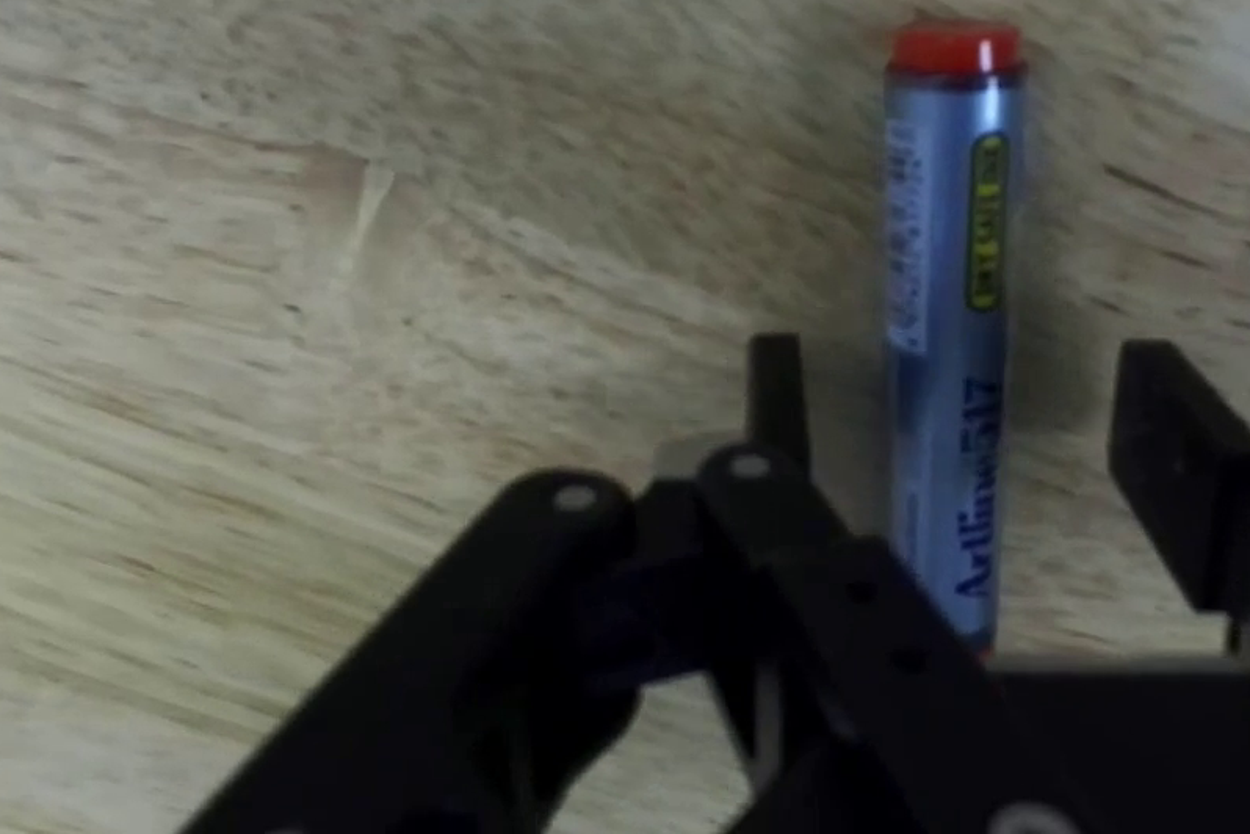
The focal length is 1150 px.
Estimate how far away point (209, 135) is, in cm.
16.7
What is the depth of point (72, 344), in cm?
17.7
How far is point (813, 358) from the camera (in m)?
0.18
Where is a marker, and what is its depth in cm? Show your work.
Position in the image: (959, 68)
Edge pixels: (886, 334), (1006, 336)
Size in the image = sqrt((1006 - 886)**2 + (336 - 334)**2) = 120 px
Actual size ~ 1.6 cm
Distance from the camera = focal length * actual size / size in the image = 1150 * 1.6 / 120 = 15.3 cm
